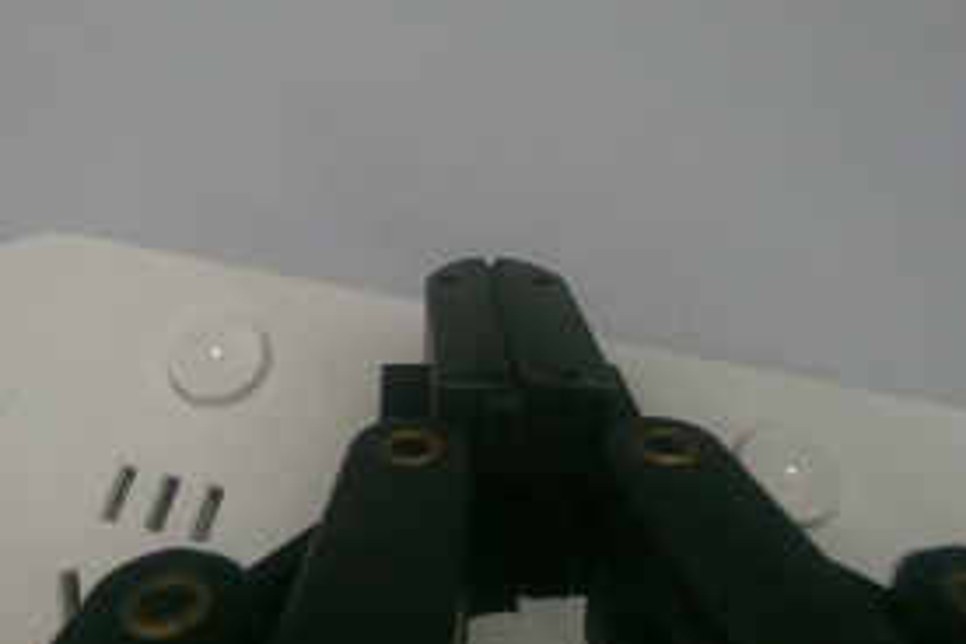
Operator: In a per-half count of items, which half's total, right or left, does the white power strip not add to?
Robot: right
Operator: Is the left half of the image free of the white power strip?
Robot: no
